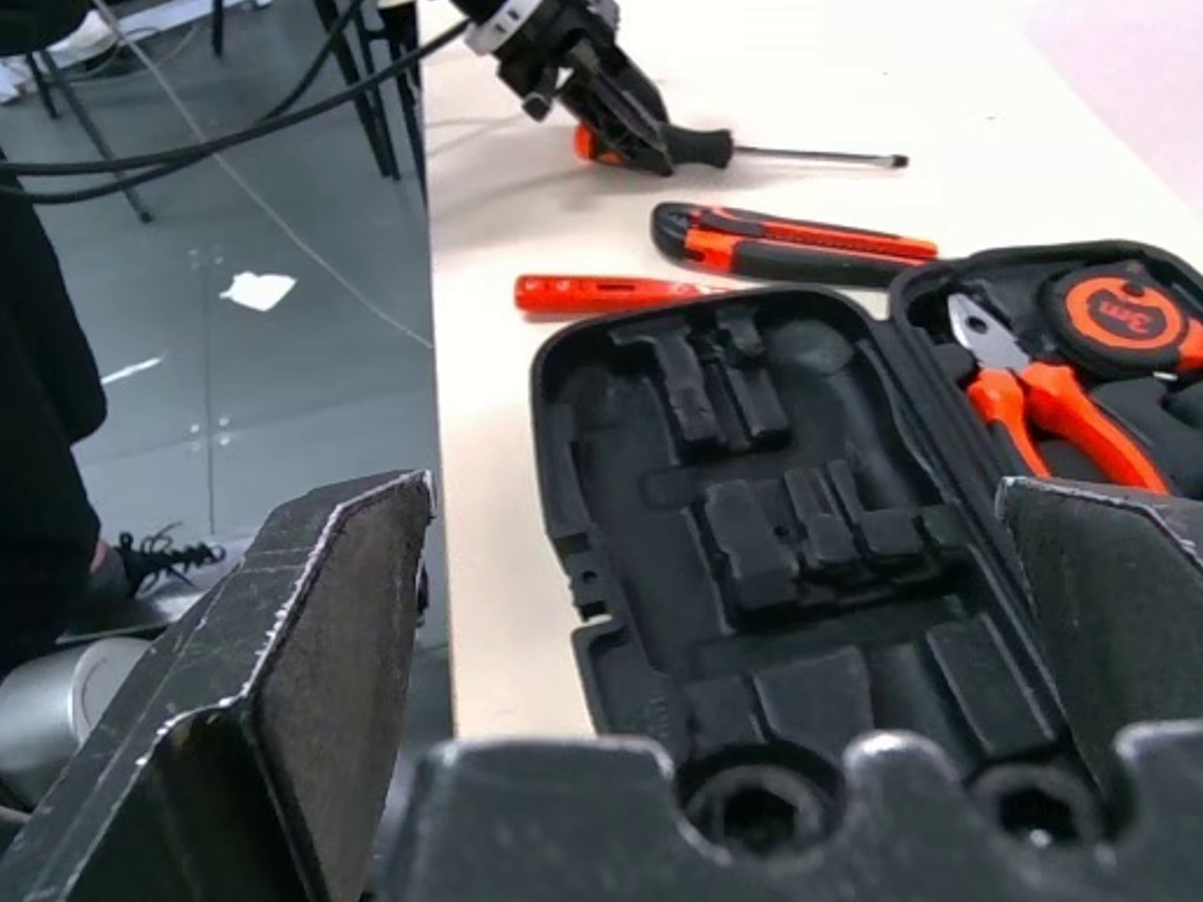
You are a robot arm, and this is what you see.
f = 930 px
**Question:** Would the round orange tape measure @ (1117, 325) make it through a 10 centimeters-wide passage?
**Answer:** Yes

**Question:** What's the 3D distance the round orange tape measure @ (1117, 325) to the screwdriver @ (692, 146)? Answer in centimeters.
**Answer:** 23.0 centimeters

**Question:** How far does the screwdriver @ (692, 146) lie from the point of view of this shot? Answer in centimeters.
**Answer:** 48.4 centimeters

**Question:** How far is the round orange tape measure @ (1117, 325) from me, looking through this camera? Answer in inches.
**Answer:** 14.4 inches

